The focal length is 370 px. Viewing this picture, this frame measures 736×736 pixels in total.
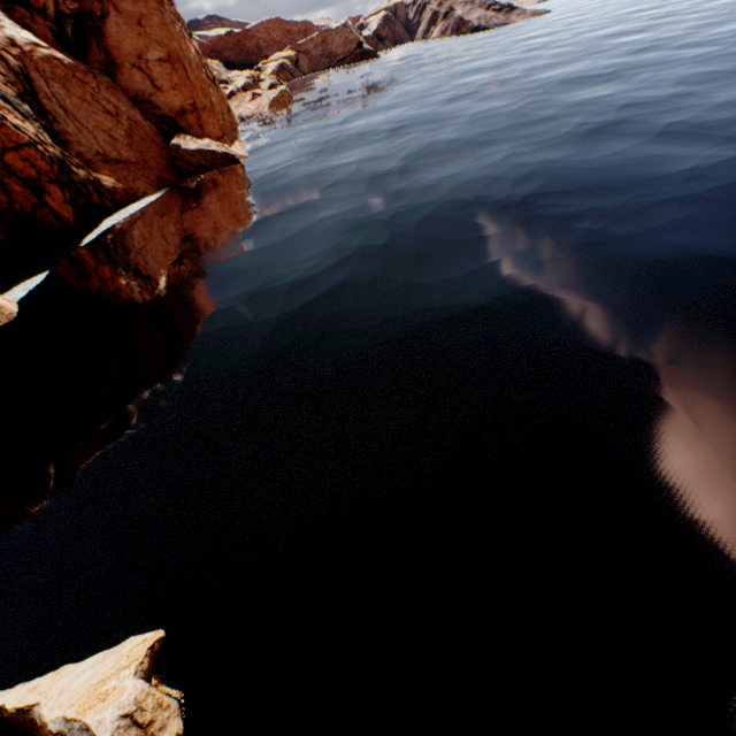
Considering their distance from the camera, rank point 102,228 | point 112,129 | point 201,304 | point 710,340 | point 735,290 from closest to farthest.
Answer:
1. point 710,340
2. point 735,290
3. point 201,304
4. point 102,228
5. point 112,129

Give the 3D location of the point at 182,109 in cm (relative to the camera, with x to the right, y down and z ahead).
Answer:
(-1831, -2545, 3628)

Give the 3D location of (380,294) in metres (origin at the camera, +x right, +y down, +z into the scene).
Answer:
(0.43, -2.58, 13.00)

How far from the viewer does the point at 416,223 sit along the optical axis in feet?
55.2

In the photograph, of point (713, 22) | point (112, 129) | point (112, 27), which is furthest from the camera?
point (713, 22)

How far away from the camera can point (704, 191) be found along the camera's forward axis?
14375 millimetres

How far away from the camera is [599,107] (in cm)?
2530

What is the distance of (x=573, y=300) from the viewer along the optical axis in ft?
36.0

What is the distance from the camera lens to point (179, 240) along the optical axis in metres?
20.6

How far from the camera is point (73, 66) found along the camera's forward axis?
26984 millimetres

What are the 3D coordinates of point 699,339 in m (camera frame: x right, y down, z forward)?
(8.17, -0.69, 9.06)

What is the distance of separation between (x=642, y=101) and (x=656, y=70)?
1062 cm

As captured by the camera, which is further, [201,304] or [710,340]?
[201,304]

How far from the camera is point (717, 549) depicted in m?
5.88

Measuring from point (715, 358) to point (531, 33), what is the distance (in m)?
89.4

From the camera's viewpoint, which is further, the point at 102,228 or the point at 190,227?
the point at 102,228

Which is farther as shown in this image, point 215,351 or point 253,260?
point 253,260

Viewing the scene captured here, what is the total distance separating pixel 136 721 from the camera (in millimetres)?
5086

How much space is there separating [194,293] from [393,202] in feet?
35.5

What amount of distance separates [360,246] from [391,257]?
1891 mm

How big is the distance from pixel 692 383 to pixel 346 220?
1532cm

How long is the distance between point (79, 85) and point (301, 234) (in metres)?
24.4

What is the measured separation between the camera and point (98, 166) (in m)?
26.7
